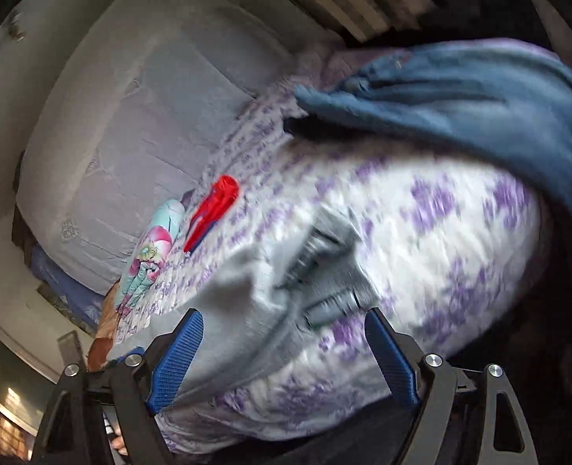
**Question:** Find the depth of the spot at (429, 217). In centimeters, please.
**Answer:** 16.4 cm

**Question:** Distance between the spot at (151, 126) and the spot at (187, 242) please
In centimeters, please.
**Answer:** 65.2 cm

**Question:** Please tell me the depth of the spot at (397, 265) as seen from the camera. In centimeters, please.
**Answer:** 16.6 cm

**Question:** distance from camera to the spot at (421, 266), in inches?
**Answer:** 6.1 in

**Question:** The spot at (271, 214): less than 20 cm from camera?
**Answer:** No

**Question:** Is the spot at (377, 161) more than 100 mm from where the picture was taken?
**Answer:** Yes

